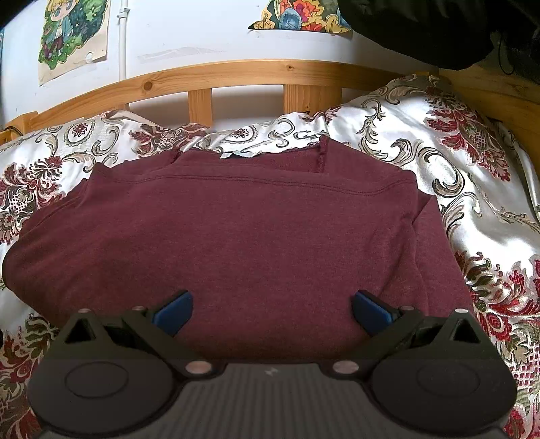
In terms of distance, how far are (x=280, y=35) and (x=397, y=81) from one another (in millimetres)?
270

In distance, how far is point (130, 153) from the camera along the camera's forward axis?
374mm

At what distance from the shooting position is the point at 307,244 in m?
0.188

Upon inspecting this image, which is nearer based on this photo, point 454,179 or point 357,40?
point 454,179

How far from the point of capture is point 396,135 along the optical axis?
0.934 feet

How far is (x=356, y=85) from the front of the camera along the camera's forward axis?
427mm

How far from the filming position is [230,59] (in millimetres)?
436

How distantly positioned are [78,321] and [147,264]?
4.57 inches

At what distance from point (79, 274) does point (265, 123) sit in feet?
1.256

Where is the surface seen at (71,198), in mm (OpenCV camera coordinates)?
(-255, -45, 237)

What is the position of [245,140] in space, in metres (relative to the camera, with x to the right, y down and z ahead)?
(-0.044, -0.145, 0.371)

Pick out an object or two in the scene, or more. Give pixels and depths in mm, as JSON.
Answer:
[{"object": "wooden bed rail", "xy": [257, 74], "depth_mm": 406}]

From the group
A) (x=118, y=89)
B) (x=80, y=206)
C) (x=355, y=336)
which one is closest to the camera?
(x=355, y=336)

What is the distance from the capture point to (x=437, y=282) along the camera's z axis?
0.447ft

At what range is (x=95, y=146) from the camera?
1.158 ft

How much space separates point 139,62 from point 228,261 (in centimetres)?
54.4

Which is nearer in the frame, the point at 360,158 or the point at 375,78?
the point at 360,158

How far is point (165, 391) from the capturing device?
0.044 meters
